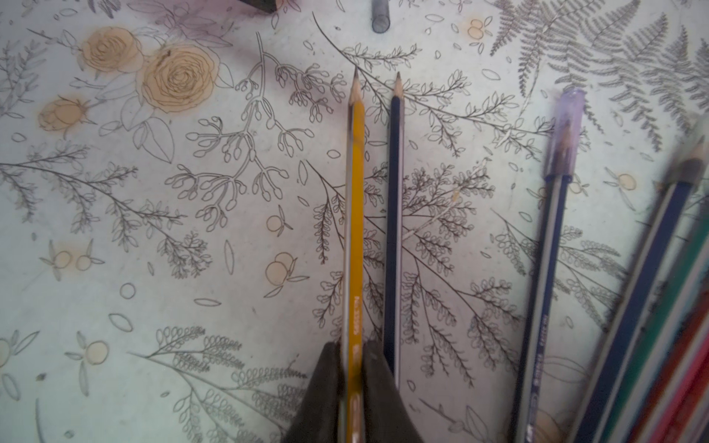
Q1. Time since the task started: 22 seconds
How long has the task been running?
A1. 22 seconds

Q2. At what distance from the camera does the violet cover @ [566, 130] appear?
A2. 12 cm.

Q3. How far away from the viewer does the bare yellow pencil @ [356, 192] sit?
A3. 11 cm.

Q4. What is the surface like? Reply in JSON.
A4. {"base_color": "whitish", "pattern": "flowers, leaves and branches"}

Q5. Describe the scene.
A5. Several pencils lie on a pale surface printed with flowers and leafy branches. A yellow one and a dark blue one are near the middle, with the dark gripper fingers at the bottom edge. More pencils, including blue, green and red ones, are along the right side.

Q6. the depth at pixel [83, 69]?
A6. 13 cm.

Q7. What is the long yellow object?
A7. It is a sharpened pencil.

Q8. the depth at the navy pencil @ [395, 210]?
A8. 11 cm.

